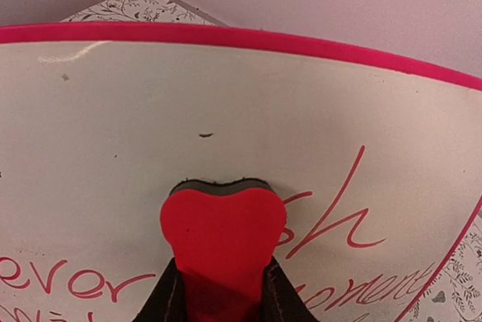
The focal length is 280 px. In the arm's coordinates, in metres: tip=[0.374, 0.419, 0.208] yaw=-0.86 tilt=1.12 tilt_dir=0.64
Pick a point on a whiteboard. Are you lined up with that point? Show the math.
Whiteboard: at (83, 119)
Where the gripper would land if lowered vertically: (223, 268)
Offset right in the picture ≈ -0.051 m
Offset up in the picture ≈ 0.037 m
Picture right, in the arm's axes = (cos(yaw), sin(yaw)) = (cos(-0.86), sin(-0.86)) = (0.652, -0.758)
Picture up, in the arm's axes = (-sin(yaw), cos(yaw)) = (0.758, 0.652)
Move = offset right * picture right + offset up * picture up = -0.051 * (0.652, -0.758) + 0.037 * (0.758, 0.652) = (-0.005, 0.063) m
New position = tip + move = (0.374, 0.419) + (-0.005, 0.063) = (0.369, 0.482) m
Distance to move = sqrt((-0.005)^2 + 0.063^2) = 0.063 m
Lined up (within 0.02 m)? 0.063 >= 0.02, so no
